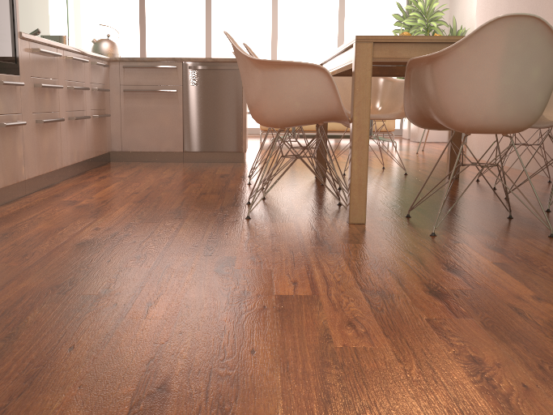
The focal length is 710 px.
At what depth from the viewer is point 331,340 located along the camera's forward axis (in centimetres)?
163

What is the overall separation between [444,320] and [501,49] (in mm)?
1402

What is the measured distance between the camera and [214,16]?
11121 mm

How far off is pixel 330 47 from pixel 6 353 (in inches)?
402

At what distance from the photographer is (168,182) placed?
4739 millimetres

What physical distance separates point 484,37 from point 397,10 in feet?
28.8

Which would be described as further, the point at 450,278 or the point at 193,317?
the point at 450,278

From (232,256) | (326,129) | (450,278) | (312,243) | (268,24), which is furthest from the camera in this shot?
(268,24)

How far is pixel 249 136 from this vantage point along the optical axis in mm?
11111

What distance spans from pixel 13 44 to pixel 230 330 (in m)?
2.73

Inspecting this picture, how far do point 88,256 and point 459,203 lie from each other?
87.9 inches

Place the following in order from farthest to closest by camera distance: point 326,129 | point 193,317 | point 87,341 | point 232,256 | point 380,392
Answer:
point 326,129, point 232,256, point 193,317, point 87,341, point 380,392

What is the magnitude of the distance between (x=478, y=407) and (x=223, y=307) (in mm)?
778

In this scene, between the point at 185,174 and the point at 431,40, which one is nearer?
the point at 431,40

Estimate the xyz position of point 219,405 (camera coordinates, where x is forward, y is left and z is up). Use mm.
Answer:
(1260, 102, -355)

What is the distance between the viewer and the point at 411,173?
5.60m

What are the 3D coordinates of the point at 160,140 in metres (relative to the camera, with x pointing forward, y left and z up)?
(6.29, 1.02, 0.59)

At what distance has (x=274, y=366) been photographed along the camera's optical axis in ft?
4.78

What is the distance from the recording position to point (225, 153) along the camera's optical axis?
6.33 meters

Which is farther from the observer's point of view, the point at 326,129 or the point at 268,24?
the point at 268,24

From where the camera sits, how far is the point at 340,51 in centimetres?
369

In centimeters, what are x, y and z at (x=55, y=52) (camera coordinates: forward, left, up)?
(441, 137, 96)

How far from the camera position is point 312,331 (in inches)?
66.5
